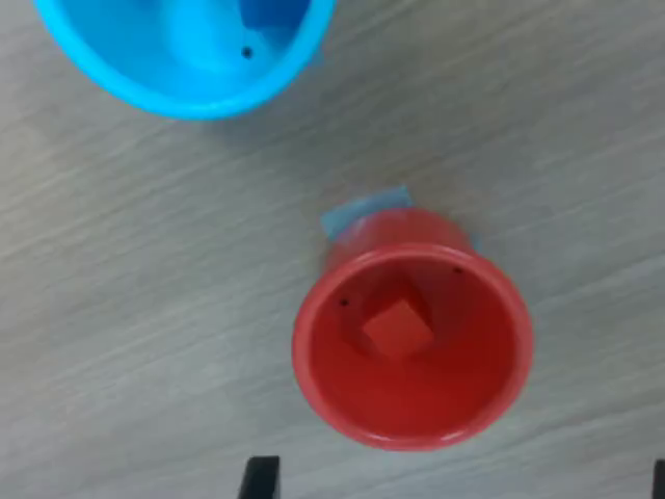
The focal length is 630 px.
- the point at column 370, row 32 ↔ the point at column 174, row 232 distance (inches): 5.2
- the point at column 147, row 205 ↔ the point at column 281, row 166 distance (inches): 2.7
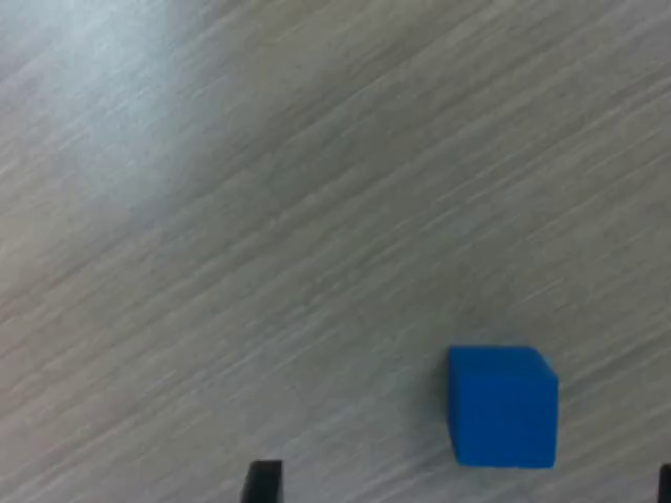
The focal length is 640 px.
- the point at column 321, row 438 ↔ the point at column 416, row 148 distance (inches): 3.6
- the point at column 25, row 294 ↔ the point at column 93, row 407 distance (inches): 1.6
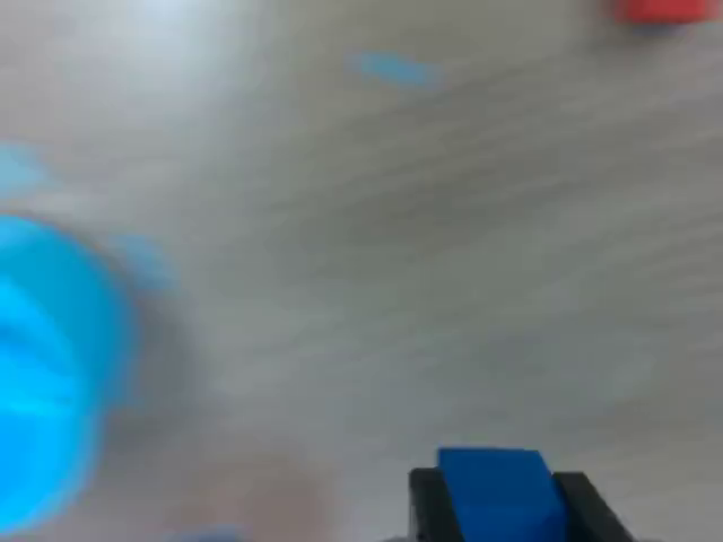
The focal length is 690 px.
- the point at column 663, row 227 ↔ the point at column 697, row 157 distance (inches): 1.1
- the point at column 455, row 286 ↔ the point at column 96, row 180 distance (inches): 5.7
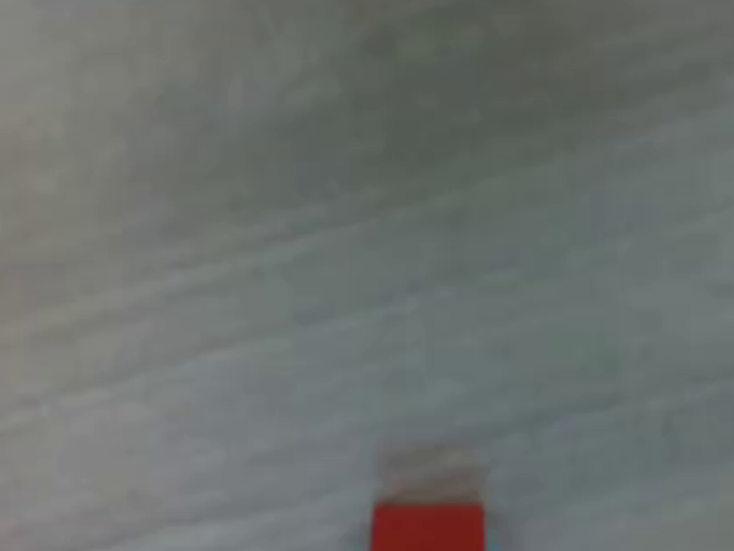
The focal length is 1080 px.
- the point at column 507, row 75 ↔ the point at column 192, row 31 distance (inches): 2.5
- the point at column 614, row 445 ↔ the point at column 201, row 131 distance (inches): 4.5
